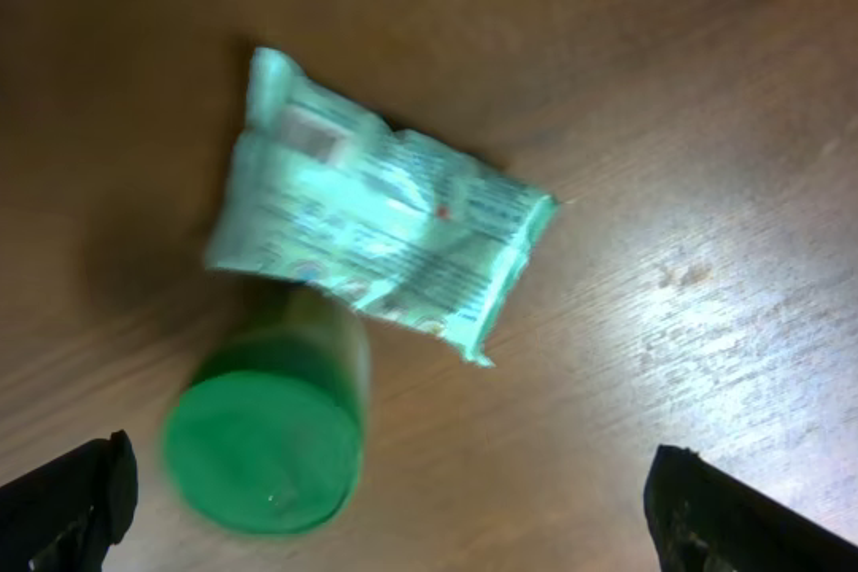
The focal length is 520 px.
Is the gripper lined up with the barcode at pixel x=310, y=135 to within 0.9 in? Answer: no
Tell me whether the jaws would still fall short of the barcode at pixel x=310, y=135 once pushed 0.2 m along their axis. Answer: no
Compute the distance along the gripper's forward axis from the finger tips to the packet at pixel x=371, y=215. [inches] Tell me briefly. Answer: The gripper's remaining advance to be level with the packet at pixel x=371, y=215 is 4.6 in.
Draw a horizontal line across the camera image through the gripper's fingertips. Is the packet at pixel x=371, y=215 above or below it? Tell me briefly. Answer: In the camera image, the packet at pixel x=371, y=215 is above the gripper's fingertips.
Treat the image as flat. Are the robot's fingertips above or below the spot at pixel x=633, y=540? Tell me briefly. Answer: The robot's fingertips appear above the spot at pixel x=633, y=540 in the image.
